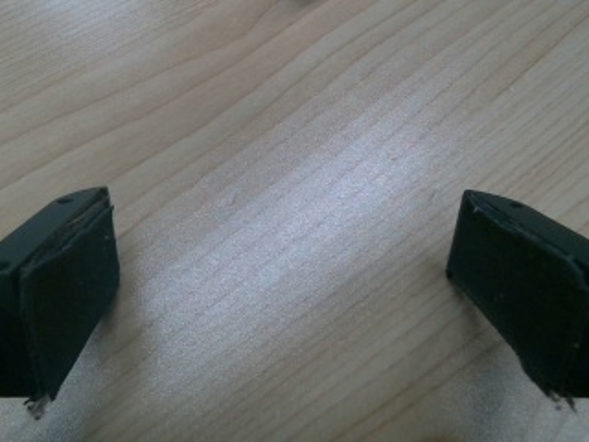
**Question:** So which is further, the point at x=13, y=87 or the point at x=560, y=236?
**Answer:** The point at x=13, y=87.

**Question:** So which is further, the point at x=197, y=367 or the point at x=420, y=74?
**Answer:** The point at x=420, y=74.

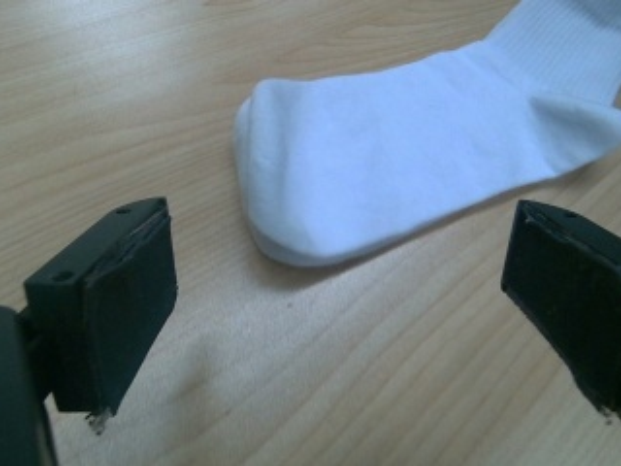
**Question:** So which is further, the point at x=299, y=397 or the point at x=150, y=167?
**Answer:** The point at x=150, y=167.

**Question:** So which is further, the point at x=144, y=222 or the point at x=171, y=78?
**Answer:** The point at x=171, y=78.

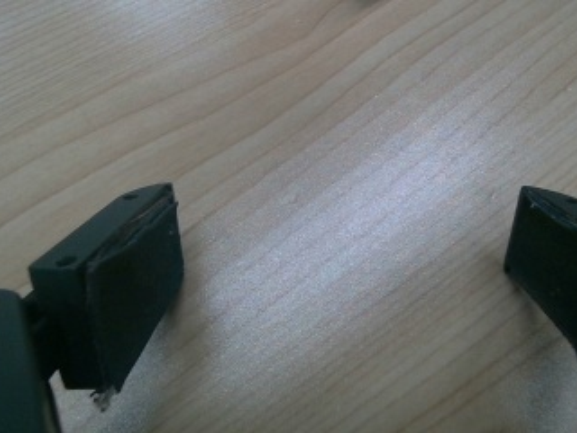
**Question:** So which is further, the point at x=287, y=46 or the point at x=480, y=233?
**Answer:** The point at x=287, y=46.

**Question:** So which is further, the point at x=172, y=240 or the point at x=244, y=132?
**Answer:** The point at x=244, y=132.

